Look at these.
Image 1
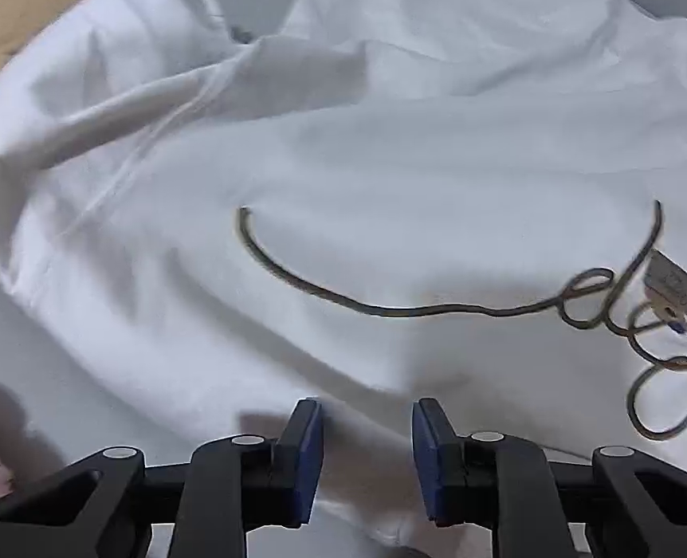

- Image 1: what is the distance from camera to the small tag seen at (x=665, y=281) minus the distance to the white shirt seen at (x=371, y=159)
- 4.5 cm
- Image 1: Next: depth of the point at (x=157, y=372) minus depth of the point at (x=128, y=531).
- 10.4 cm
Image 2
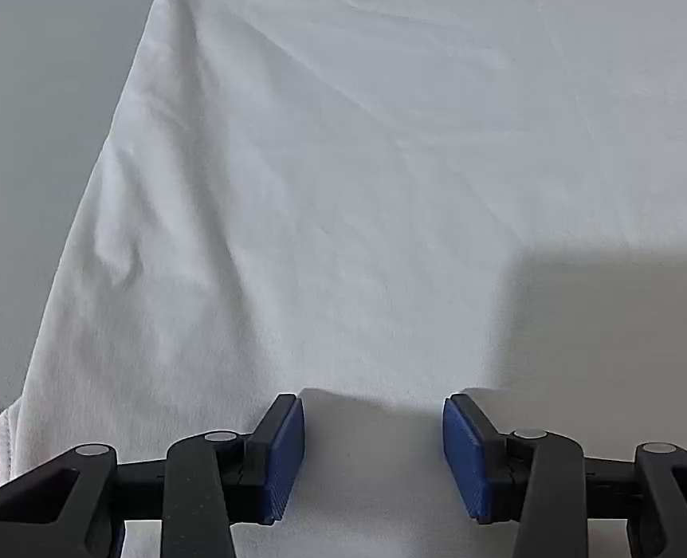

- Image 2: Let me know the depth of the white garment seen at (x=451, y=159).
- 20.2 cm
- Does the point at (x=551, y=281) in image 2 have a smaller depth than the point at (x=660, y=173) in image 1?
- yes
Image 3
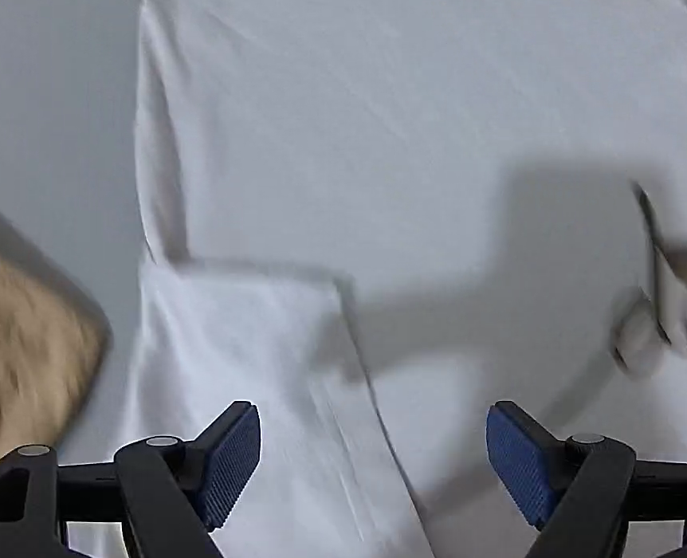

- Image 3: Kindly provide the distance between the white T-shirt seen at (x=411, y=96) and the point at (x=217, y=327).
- 19.9 cm
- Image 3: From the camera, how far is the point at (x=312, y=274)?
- 28.6 cm
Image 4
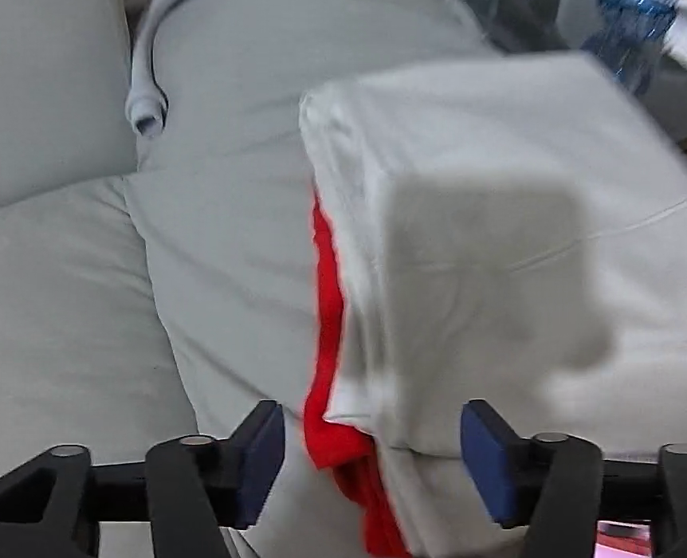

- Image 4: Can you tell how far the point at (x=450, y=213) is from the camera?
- 32.3 cm
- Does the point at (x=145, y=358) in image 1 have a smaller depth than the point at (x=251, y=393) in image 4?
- yes
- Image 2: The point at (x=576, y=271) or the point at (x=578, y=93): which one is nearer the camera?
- the point at (x=576, y=271)
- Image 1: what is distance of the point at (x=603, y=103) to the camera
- 39.2 cm
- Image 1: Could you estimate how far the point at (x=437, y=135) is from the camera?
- 29.9 cm
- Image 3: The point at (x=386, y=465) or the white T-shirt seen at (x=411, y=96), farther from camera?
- the white T-shirt seen at (x=411, y=96)
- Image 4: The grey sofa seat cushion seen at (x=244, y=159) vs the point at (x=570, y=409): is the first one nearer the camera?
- no
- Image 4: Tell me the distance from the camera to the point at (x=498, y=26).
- 68.4 cm
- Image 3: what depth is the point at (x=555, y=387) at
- 25.5 cm
